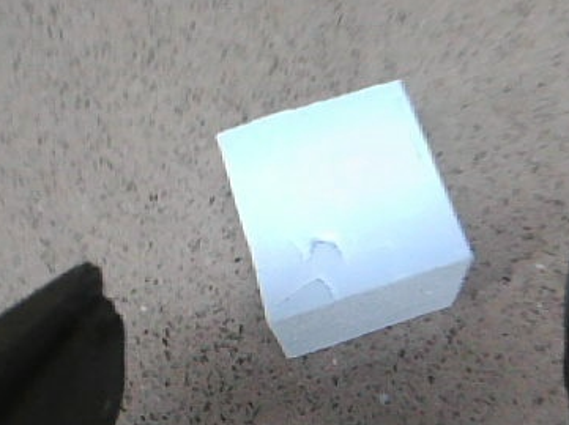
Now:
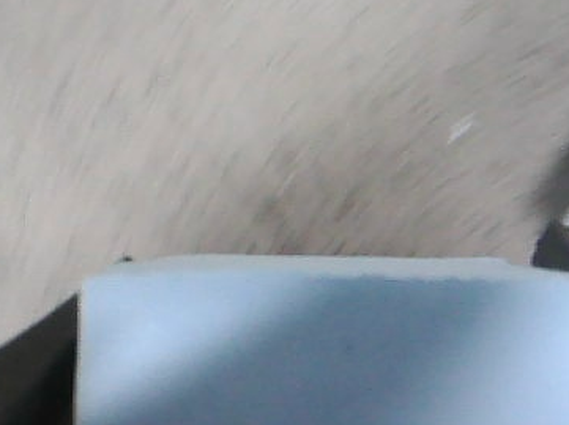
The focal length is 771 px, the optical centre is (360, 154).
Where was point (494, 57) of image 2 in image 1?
out of view
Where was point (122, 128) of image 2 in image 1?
out of view
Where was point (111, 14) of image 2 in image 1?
out of view
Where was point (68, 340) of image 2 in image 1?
on the gripper
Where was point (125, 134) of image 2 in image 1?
out of view
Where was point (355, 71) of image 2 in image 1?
out of view
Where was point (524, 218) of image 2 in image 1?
out of view
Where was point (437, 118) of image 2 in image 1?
out of view
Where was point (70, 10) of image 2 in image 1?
out of view
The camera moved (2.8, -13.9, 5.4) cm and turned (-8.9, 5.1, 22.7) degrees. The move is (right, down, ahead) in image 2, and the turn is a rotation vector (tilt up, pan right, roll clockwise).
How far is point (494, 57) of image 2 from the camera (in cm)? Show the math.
Same point in image 1: out of view, so can't triangulate
Depth ≈ 26.5 cm
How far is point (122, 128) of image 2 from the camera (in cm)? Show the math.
Same point in image 1: out of view, so can't triangulate
Depth ≈ 26.7 cm
